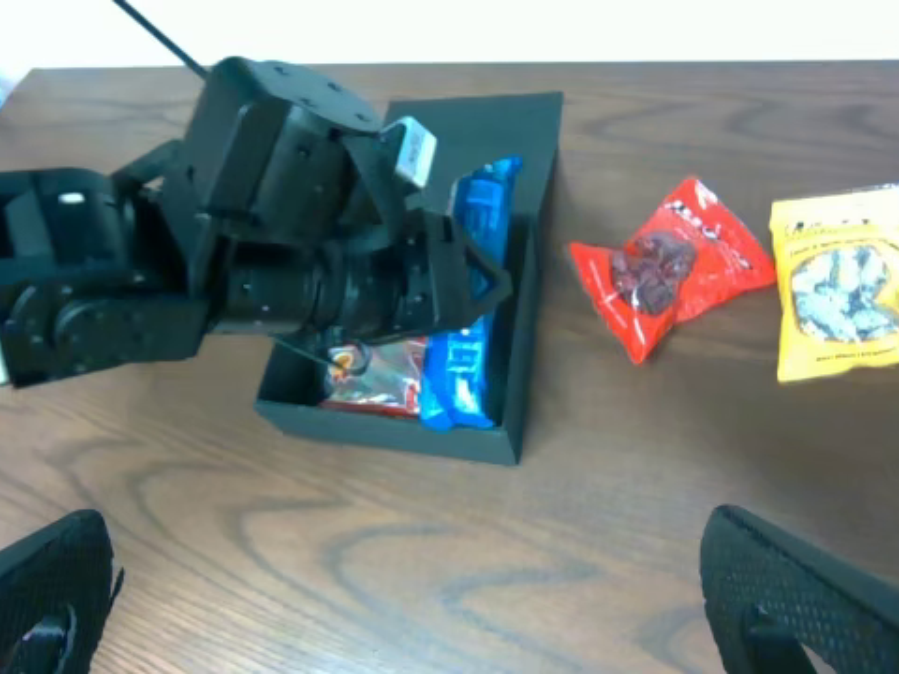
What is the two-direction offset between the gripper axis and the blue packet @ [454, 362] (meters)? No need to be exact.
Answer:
right by 0.03 meters, down by 0.10 meters
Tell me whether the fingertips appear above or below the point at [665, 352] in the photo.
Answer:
below
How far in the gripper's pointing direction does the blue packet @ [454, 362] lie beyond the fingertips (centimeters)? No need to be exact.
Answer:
26 centimeters
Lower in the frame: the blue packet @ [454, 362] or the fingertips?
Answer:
the fingertips
